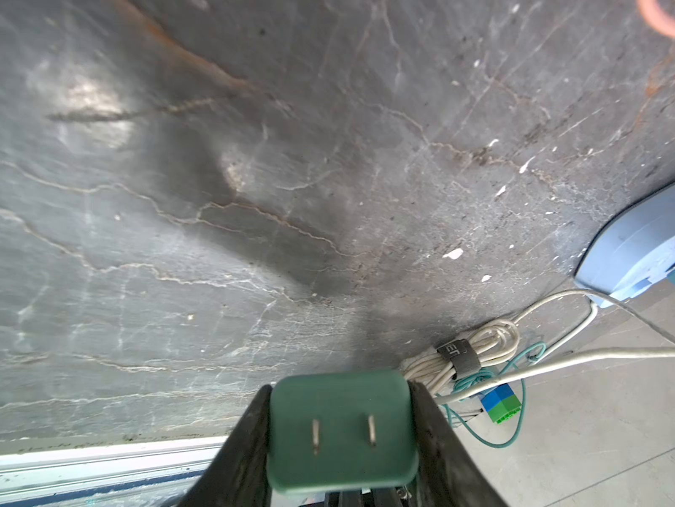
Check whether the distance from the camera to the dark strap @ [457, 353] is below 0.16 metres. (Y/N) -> N
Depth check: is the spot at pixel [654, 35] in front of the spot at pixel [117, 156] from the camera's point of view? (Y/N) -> N
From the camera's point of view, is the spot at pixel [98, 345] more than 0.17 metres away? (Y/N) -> N
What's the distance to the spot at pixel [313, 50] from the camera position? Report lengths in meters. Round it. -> 0.07 metres
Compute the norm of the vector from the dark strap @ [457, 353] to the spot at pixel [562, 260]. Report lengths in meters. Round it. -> 0.11 metres
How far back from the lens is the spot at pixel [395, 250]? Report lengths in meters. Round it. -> 0.13 metres
